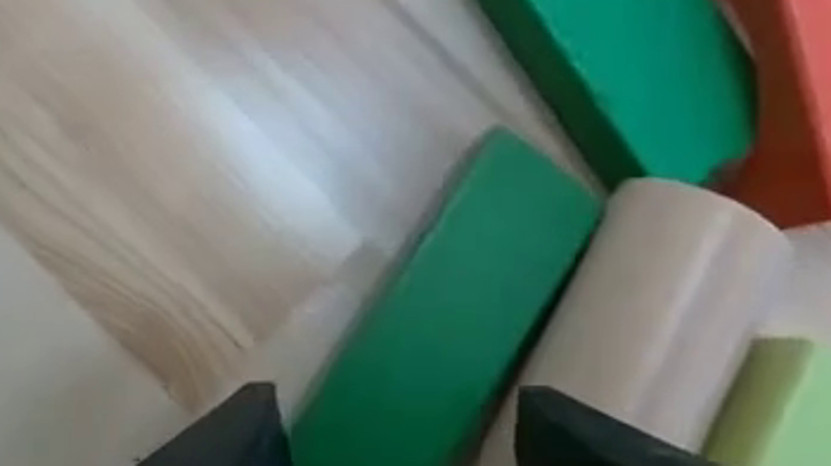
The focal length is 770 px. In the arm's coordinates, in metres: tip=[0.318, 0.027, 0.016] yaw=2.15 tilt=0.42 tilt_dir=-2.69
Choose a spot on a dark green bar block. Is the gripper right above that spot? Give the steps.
Dark green bar block: at (436, 356)
Spot straight below the gripper: (411, 408)
Error right in the picture: about 0.004 m
Error up in the picture: about 0.007 m
Picture right, in the arm's axes = (cos(yaw), sin(yaw)) = (cos(2.15), sin(2.15)) = (-0.547, 0.837)
Picture up, in the arm's axes = (-sin(yaw), cos(yaw)) = (-0.837, -0.547)
Move = error right * picture right + error up * picture up = 0.004 * (-0.547, 0.837) + 0.007 * (-0.837, -0.547) = (-0.008, 0.000) m
Target = tip + move = (0.318, 0.027) + (-0.008, 0.000) = (0.310, 0.027) m
Length of the move = sqrt((-0.008)^2 + 0.000^2) = 0.008 m
Lined up (within 0.02 m)? 0.008 < 0.02, so yes
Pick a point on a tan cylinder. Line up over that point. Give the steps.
Tan cylinder: at (649, 339)
Spot straight below the gripper: (411, 408)
Error right in the picture: about 0.033 m
Error up in the picture: about 0.011 m
Picture right, in the arm's axes = (cos(yaw), sin(yaw)) = (cos(2.15), sin(2.15)) = (-0.547, 0.837)
Picture up, in the arm's axes = (-sin(yaw), cos(yaw)) = (-0.837, -0.547)
Move = error right * picture right + error up * picture up = 0.033 * (-0.547, 0.837) + 0.011 * (-0.837, -0.547) = (-0.027, 0.022) m
Target = tip + move = (0.318, 0.027) + (-0.027, 0.022) = (0.291, 0.049) m
Length of the move = sqrt((-0.027)^2 + 0.022^2) = 0.035 m
Lined up before the move (within 0.02 m)? 0.035 >= 0.02, so no
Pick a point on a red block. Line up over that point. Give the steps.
Red block: at (827, 22)
Spot straight below the gripper: (411, 408)
Error right in the picture: about 0.059 m
Error up in the picture: about 0.057 m
Picture right, in the arm's axes = (cos(yaw), sin(yaw)) = (cos(2.15), sin(2.15)) = (-0.547, 0.837)
Picture up, in the arm's axes = (-sin(yaw), cos(yaw)) = (-0.837, -0.547)
Move = error right * picture right + error up * picture up = 0.059 * (-0.547, 0.837) + 0.057 * (-0.837, -0.547) = (-0.080, 0.018) m
Target = tip + move = (0.318, 0.027) + (-0.080, 0.018) = (0.238, 0.045) m
Length of the move = sqrt((-0.080)^2 + 0.018^2) = 0.082 m
Lined up before the move (within 0.02 m)? 0.082 >= 0.02, so no
